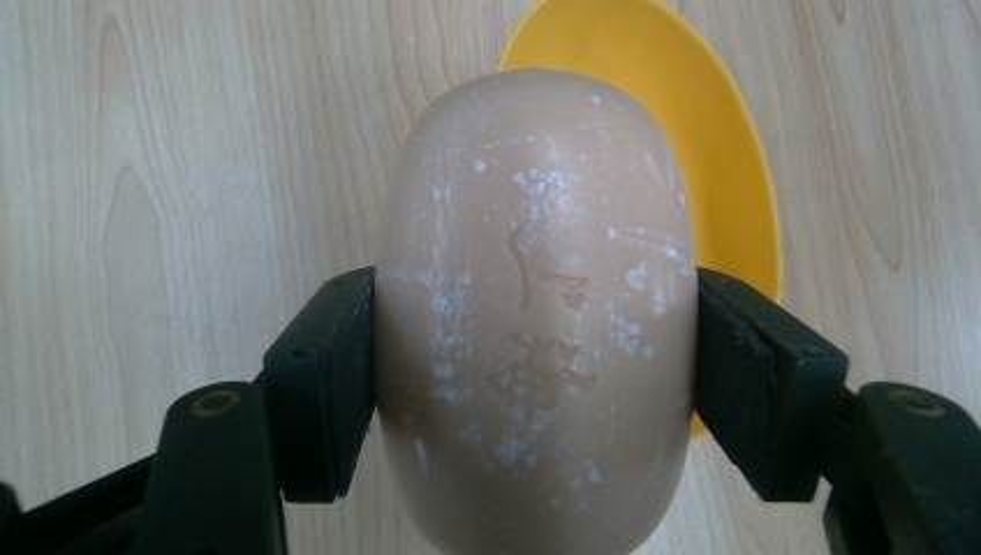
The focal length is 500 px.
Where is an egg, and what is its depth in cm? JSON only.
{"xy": [535, 292], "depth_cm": 7.4}
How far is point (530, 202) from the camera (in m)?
0.075
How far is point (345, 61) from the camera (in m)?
0.194
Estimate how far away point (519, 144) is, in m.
0.077
